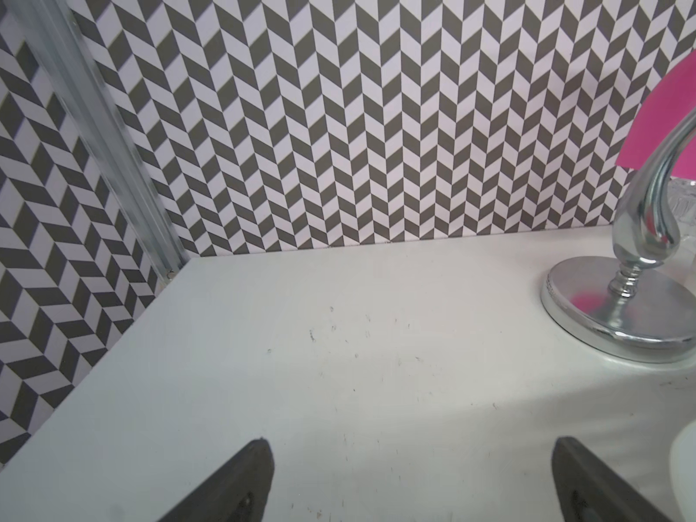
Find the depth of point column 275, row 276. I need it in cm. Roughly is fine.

41 cm

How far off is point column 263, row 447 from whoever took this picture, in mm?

90 mm

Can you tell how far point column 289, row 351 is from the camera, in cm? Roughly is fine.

30 cm

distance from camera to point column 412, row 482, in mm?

184 mm

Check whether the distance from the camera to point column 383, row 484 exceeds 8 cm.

Yes

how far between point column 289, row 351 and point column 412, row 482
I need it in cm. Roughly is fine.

16 cm

